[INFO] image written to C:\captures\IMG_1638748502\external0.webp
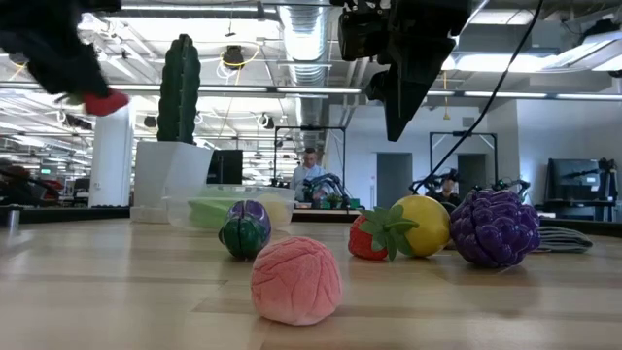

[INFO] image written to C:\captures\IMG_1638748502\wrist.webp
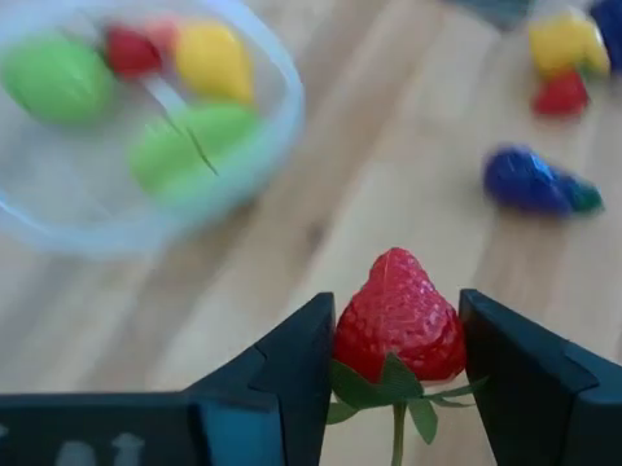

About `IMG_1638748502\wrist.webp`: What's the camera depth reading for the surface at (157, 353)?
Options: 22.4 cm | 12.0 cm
22.4 cm
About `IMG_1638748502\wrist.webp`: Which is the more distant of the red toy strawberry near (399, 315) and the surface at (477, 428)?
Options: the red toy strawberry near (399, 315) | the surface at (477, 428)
the surface at (477, 428)
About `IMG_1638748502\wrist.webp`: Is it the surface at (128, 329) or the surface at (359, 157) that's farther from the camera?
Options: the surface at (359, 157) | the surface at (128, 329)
the surface at (359, 157)
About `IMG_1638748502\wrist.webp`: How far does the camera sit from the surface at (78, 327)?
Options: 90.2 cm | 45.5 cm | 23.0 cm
23.0 cm
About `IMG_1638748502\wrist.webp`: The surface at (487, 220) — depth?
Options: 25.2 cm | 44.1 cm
25.2 cm
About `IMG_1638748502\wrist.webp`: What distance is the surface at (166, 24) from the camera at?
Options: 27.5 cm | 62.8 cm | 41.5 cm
27.5 cm
